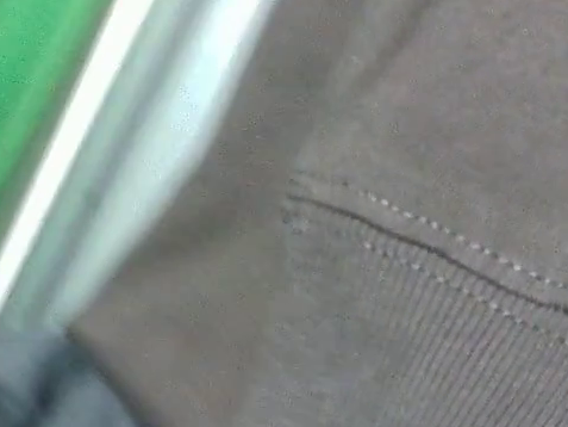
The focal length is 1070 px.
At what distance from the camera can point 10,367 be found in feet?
0.653

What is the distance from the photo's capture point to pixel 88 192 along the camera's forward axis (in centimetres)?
21.6

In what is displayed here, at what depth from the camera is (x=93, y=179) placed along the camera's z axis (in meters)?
0.216

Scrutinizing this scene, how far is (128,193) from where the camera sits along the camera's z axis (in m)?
0.212
